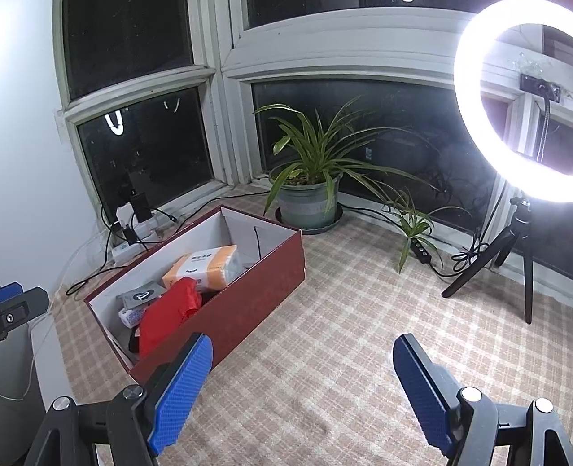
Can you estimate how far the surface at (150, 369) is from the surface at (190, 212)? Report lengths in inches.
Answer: ~21.8 inches
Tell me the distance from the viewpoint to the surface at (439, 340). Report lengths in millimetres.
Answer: 334 millimetres or so.
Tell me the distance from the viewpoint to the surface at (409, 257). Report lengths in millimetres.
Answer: That's 498 millimetres.
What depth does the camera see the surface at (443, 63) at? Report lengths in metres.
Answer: The camera is 0.334 metres from the surface at (443, 63).
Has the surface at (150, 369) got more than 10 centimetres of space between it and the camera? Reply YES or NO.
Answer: YES
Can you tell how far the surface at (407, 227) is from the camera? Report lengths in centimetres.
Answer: I'd say 46.7 centimetres.
